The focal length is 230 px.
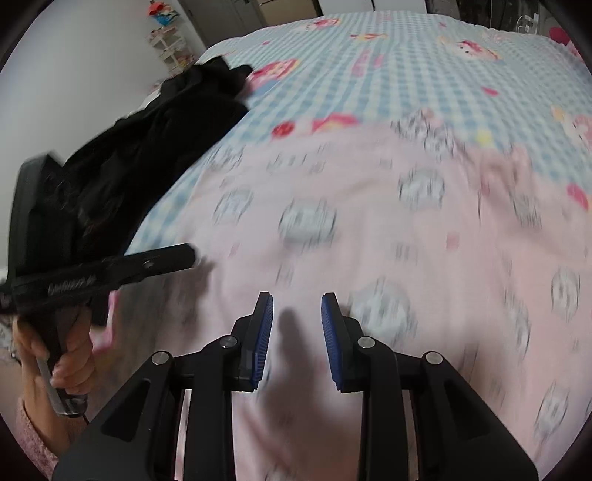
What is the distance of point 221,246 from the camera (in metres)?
0.184

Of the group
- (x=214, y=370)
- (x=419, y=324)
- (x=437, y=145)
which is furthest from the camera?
(x=437, y=145)

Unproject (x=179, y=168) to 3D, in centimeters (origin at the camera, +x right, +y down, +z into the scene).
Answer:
(-15.5, -9.8, 27.1)

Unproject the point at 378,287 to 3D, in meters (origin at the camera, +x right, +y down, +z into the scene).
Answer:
(0.051, 0.028, 0.130)

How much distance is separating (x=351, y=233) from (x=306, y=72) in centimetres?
37.1

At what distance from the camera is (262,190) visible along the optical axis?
202 millimetres

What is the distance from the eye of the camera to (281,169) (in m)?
0.209

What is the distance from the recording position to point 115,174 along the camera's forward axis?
22.3 cm

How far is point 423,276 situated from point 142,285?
24.0 centimetres

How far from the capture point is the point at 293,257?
15.7 cm

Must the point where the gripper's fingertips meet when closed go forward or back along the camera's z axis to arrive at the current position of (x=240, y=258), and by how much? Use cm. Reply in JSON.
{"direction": "forward", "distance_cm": 4.3}

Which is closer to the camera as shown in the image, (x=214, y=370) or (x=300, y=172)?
(x=214, y=370)

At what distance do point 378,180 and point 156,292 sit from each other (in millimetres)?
218

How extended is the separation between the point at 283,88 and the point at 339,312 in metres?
0.377

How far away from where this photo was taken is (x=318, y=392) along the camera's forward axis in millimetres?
109

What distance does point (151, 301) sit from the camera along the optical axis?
0.176 m

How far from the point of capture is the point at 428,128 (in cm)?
18.8

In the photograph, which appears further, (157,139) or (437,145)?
(157,139)

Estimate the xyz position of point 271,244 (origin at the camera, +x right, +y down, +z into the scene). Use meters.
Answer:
(-0.017, 0.002, 0.169)

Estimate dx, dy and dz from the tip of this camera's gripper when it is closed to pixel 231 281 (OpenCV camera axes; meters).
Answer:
(-0.048, -0.006, 0.036)

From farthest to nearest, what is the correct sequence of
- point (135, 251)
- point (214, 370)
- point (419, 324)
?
point (135, 251) → point (419, 324) → point (214, 370)

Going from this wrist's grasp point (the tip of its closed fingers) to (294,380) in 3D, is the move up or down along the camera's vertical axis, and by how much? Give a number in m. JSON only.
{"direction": "down", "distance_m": 0.046}

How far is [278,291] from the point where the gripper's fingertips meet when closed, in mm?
23

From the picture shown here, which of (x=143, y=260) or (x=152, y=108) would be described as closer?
(x=143, y=260)

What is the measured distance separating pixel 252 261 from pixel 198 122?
9.16 inches

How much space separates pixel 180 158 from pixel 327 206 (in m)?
0.225

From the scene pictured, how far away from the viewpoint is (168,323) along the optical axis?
6.37 inches
